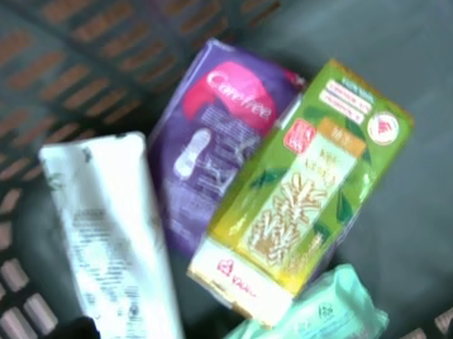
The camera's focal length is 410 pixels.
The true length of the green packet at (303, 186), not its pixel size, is 5.1 inches.
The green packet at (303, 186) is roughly 2.4 inches across.
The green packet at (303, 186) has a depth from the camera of 8.1 inches.
